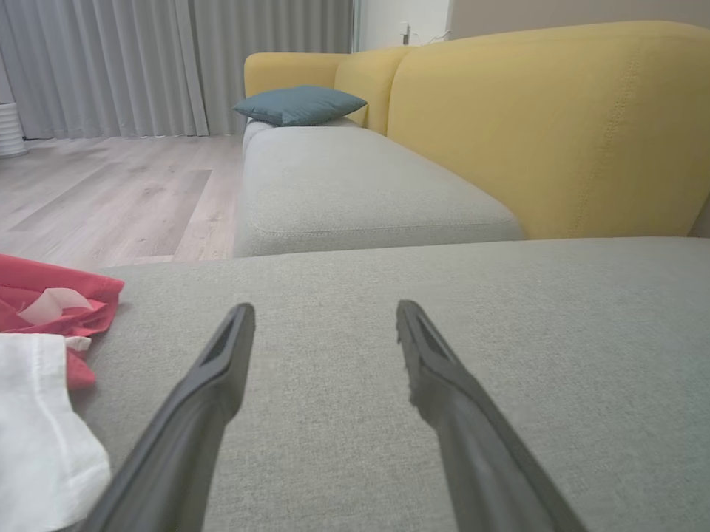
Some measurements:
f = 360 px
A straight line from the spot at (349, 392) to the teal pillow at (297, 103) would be one hundred sixty-three centimetres long.
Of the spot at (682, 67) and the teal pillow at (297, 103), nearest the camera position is the spot at (682, 67).
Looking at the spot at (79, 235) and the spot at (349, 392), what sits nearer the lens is the spot at (349, 392).
